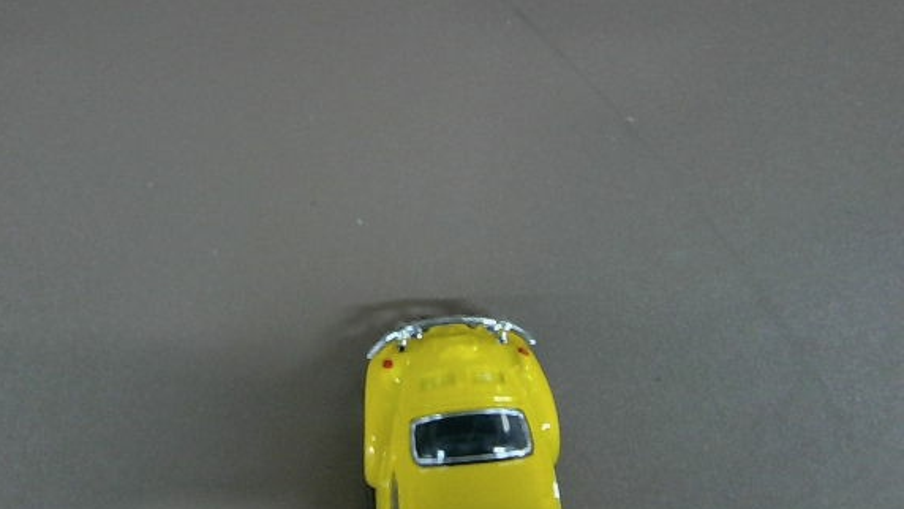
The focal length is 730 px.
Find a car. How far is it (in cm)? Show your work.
Location: (459, 407)
Endpoints: (364, 456), (558, 444)
Size in the image = sqrt((558 - 364)^2 + (456 - 444)^2) = 194 px
True size ≈ 4.5 cm
Depth = focal length * true size / size in the image = 730 * 4.5 / 194 = 16.9 cm
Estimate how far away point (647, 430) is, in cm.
19.2
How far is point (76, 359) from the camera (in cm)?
18.6
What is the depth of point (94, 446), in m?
0.185
